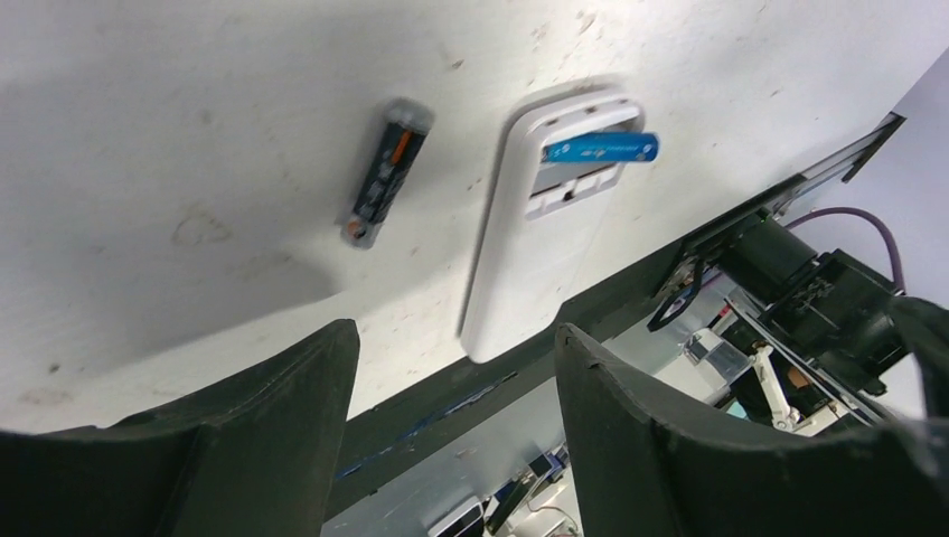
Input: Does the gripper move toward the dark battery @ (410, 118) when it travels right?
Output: No.
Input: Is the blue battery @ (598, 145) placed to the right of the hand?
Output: Yes.
